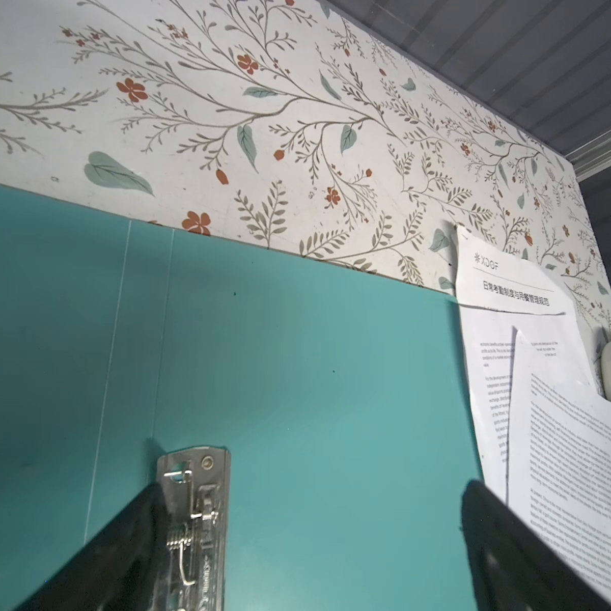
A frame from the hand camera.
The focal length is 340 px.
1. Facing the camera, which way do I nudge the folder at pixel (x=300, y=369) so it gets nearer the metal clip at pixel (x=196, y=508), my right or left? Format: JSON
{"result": "right"}
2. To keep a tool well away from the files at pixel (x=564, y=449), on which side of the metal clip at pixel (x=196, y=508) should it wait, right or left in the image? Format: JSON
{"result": "left"}
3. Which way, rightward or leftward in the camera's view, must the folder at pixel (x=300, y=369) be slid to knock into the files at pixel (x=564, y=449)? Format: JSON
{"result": "rightward"}
